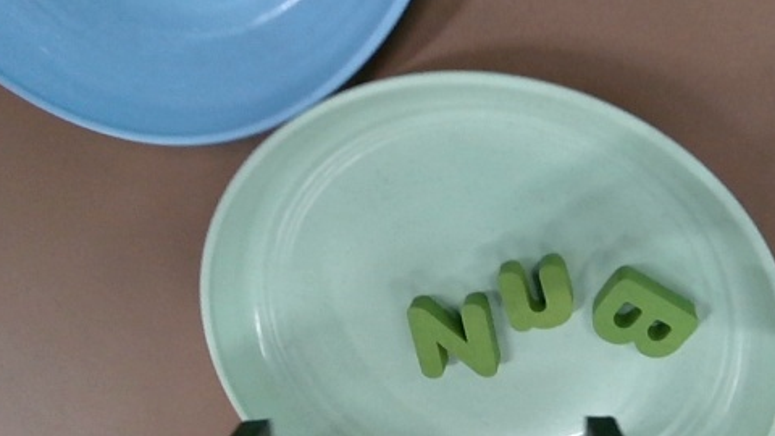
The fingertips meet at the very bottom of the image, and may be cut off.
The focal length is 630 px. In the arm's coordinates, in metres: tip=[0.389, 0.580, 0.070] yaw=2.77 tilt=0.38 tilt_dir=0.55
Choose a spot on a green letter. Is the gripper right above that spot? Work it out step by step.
Green letter: pixel (441, 333)
Spot straight below the gripper: (479, 310)
Gap right in the image ~ -0.013 m
Gap up in the image ~ -0.010 m
Image right, in the arm's axes = (cos(yaw), sin(yaw)) = (cos(2.77), sin(2.77)) = (-0.932, 0.363)
Image up, in the arm's axes = (-sin(yaw), cos(yaw)) = (-0.363, -0.932)
Move = gap right * image right + gap up * image up = -0.013 * (-0.932, 0.363) + (-0.010) * (-0.363, -0.932) = (0.016, 0.005) m
Target = tip + move = (0.389, 0.580) + (0.016, 0.005) = (0.405, 0.585) m
Length of the move = sqrt(0.016**2 + 0.005**2) = 0.017 m
Lined up (within 0.02 m)? 0.017 < 0.02, so yes
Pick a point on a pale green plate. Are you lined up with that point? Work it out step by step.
Pale green plate: pixel (397, 192)
Spot straight below the gripper: (479, 310)
Gap right in the image ~ -0.029 m
Gap up in the image ~ 0.039 m
Image right, in the arm's axes = (cos(yaw), sin(yaw)) = (cos(2.77), sin(2.77)) = (-0.932, 0.363)
Image up, in the arm's axes = (-sin(yaw), cos(yaw)) = (-0.363, -0.932)
Move = gap right * image right + gap up * image up = -0.029 * (-0.932, 0.363) + 0.039 * (-0.363, -0.932) = (0.013, -0.047) m
Target = tip + move = (0.389, 0.580) + (0.013, -0.047) = (0.402, 0.533) m
Length of the move = sqrt(0.013**2 + (-0.047)**2) = 0.049 m
Lined up (within 0.02 m)? 0.049 >= 0.02, so no
